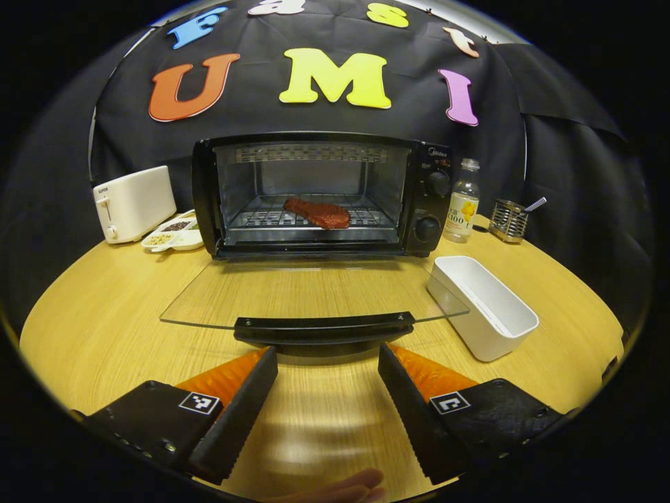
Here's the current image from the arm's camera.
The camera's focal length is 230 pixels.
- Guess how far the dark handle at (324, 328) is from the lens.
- Maybe 14.2cm.
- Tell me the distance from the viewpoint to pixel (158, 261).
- It's about 29.3cm away.
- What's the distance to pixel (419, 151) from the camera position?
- Maybe 22.8cm.
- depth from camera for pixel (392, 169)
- 28.7cm, roughly.
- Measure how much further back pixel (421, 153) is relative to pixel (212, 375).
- Pixel (421, 153) is 13.8cm farther back.
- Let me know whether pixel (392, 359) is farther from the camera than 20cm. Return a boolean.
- False
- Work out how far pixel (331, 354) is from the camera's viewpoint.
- Somewhere near 15.2cm.
